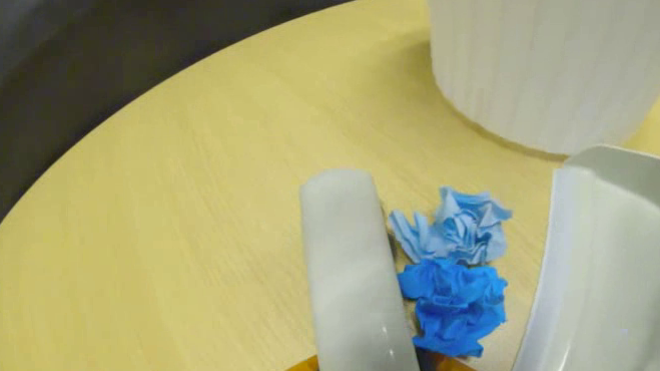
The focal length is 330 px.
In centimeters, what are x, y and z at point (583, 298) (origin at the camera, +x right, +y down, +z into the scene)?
(14.8, 7.3, 13.3)

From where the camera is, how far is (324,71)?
0.329 meters

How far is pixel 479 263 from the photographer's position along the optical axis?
161mm

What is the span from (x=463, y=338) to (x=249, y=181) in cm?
19.6

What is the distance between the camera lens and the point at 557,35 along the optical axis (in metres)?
0.126

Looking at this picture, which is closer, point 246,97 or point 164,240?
point 164,240

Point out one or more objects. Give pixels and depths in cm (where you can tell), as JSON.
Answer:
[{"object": "wooden desktop", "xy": [150, 250], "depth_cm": 22.9}, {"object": "grey dustpan", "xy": [641, 299]}, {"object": "small grey broom", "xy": [351, 288], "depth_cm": 12.7}, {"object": "white ribbed garbage bin", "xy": [548, 8], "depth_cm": 11.6}]

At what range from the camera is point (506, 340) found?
136 mm

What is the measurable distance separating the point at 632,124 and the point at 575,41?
9.7cm

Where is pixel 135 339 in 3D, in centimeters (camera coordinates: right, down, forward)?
(-15.2, 12.3, 18.2)

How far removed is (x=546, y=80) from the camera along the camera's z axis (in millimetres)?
156

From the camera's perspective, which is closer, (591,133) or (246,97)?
(591,133)

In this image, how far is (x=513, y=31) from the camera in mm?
145

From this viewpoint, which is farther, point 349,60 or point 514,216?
point 349,60

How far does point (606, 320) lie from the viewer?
11.9 cm

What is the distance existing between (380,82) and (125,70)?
348 millimetres

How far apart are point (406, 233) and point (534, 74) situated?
139 mm

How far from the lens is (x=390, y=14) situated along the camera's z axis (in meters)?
0.412
